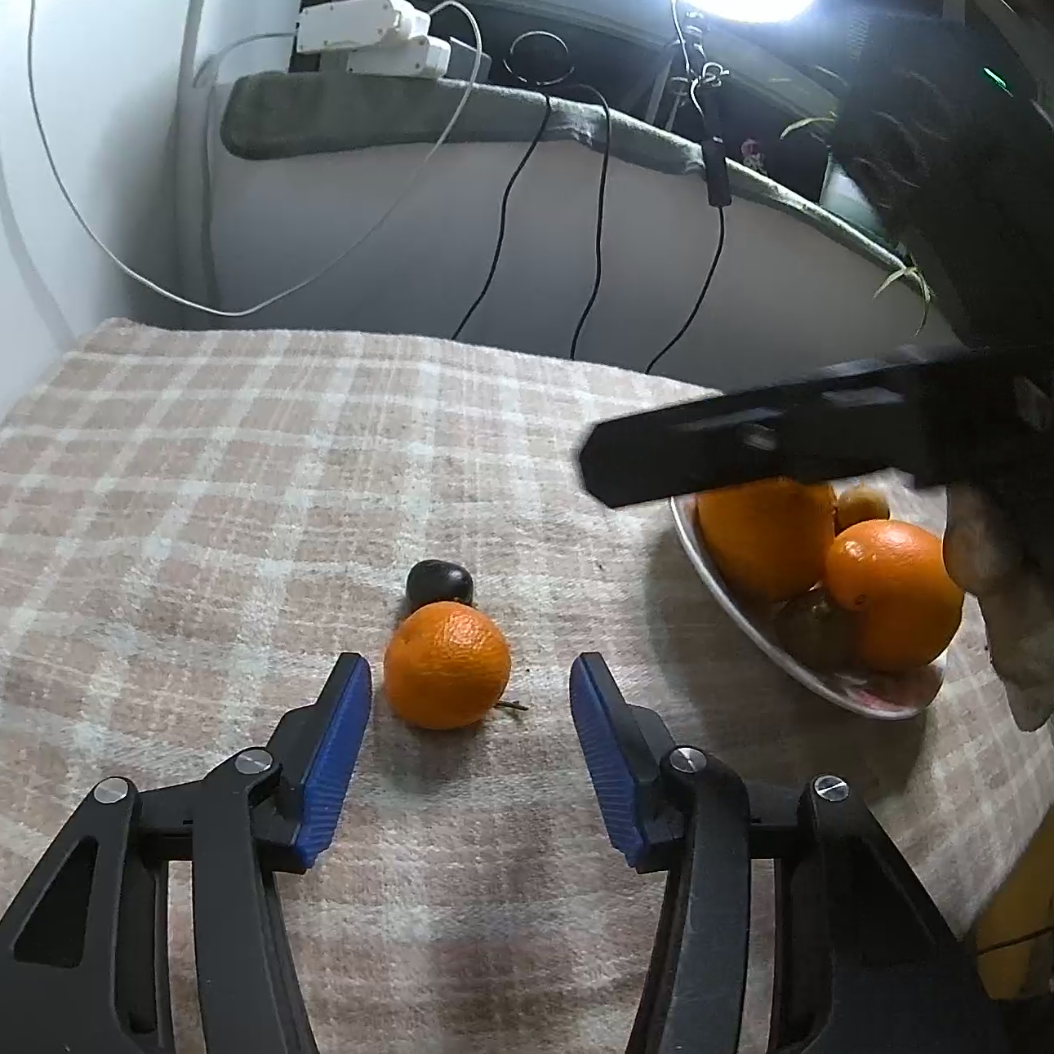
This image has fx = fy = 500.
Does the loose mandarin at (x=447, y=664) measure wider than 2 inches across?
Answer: No.
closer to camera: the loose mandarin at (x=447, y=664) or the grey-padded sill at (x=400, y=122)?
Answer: The loose mandarin is closest.
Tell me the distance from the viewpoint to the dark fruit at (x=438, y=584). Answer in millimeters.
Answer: Roughly 162 millimeters.
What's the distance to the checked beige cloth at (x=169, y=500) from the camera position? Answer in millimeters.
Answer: Looks like 183 millimeters.
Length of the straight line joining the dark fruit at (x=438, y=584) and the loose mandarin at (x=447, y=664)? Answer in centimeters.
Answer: ~3.8 centimeters
